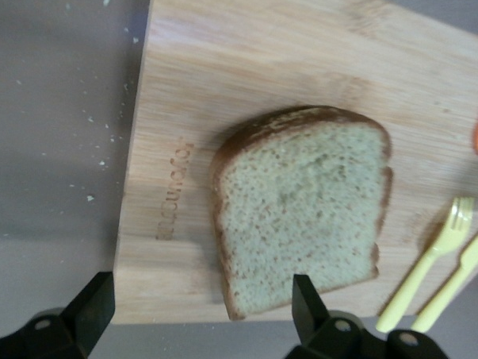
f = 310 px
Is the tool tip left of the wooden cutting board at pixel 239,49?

Yes

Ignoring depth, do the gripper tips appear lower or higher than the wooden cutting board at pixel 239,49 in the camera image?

Lower

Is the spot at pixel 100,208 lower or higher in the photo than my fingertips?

Higher

